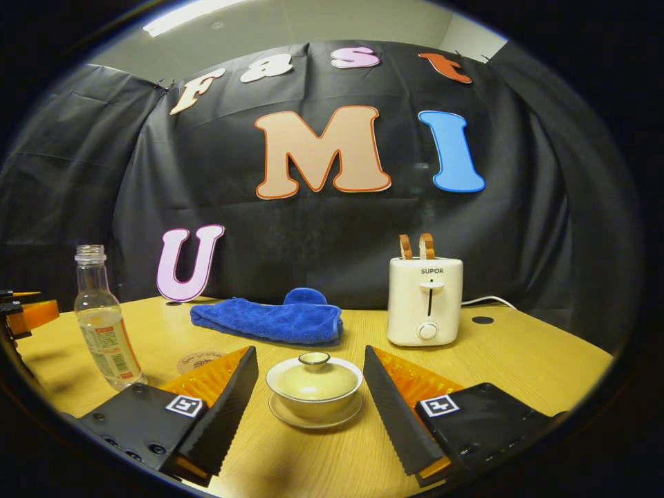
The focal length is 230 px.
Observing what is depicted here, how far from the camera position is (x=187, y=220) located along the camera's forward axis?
69.9 centimetres

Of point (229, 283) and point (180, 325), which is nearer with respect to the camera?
point (180, 325)

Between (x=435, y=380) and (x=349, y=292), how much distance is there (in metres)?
0.54

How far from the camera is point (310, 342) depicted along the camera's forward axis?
35.0 centimetres

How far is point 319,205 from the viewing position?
593 mm

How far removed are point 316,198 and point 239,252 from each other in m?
0.32

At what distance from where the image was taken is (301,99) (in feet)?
1.84

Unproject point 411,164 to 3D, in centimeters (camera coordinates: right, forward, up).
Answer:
(22.1, 54.5, 26.4)

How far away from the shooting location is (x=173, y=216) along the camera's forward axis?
704 mm

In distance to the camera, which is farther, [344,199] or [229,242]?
[229,242]

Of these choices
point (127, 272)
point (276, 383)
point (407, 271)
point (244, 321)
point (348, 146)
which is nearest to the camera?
point (276, 383)

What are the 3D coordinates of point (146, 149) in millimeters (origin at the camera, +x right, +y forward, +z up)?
(-831, 652, 536)

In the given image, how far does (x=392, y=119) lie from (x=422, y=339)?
636mm

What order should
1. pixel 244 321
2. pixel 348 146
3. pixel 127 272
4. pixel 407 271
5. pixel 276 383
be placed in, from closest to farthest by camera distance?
pixel 276 383
pixel 407 271
pixel 244 321
pixel 348 146
pixel 127 272

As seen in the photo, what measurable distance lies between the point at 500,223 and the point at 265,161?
0.70m

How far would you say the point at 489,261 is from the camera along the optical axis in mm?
519

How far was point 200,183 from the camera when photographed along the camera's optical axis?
2.182 feet

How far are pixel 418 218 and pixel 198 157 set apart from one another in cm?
78.6

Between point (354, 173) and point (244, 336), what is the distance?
20.36 inches

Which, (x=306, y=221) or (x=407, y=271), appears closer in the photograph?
(x=407, y=271)

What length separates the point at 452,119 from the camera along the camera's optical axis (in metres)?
0.50

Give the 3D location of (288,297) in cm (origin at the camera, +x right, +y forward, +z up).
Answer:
(-10.8, 53.1, -13.6)

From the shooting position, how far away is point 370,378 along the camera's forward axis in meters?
0.12
